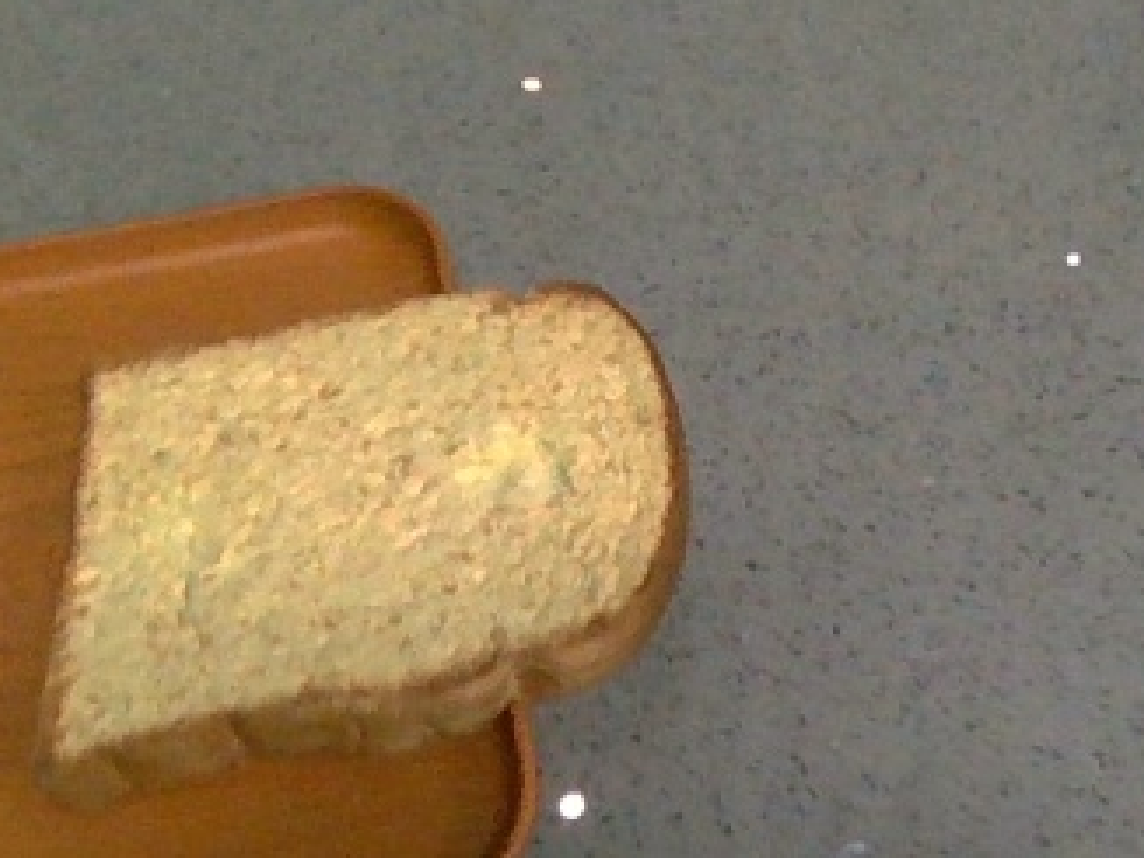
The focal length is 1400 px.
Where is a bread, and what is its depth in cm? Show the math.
Location: (383, 527)
Opposite edges: (65, 589), (684, 472)
Size in pixels = √((684 − 65)² + (589 − 472)²) = 630 px
True size ≈ 13.9 cm
Distance = focal length × true size / size in pixels = 1400 × 13.9 / 630 = 30.9 cm
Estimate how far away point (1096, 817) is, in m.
0.288
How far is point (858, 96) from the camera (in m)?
0.422
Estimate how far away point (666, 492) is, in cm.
30.0
